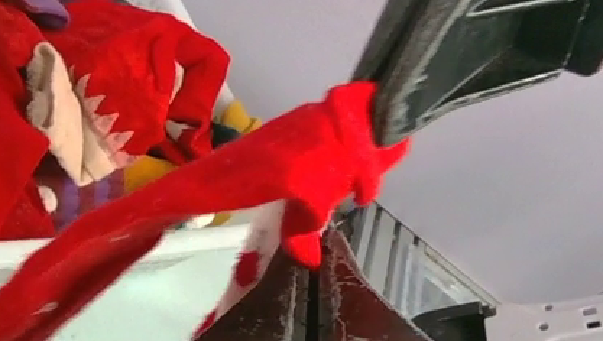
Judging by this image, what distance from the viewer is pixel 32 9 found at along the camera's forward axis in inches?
15.78

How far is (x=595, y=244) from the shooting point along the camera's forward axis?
70.9 cm

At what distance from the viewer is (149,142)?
0.366m

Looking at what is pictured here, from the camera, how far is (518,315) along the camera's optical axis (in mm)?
416

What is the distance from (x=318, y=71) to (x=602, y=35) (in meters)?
0.511

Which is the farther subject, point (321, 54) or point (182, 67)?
point (321, 54)

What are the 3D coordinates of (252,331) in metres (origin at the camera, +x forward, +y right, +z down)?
(0.086, -0.007, 0.022)

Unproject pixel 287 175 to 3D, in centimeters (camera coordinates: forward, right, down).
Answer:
(10.0, -0.2, 0.1)

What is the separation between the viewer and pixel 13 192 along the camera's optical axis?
31.3cm

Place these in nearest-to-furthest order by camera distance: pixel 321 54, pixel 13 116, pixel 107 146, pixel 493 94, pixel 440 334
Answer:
pixel 493 94 → pixel 13 116 → pixel 107 146 → pixel 440 334 → pixel 321 54

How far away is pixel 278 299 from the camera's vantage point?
0.100 meters

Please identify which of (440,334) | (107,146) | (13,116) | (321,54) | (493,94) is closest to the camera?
(493,94)

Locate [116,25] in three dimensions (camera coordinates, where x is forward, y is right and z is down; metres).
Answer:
(0.429, -0.126, -0.099)

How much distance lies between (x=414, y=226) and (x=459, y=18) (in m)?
0.632

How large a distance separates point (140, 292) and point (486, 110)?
40.2 centimetres

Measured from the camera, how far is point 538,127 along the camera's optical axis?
650mm

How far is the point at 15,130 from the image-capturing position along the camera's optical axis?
1.019 ft

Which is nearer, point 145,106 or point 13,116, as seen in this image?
point 13,116

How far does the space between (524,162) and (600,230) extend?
12.6 cm

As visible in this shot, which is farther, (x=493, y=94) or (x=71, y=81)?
(x=71, y=81)

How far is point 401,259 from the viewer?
697 mm

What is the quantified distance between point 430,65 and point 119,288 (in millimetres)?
363

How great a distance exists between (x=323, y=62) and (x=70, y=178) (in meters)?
0.370
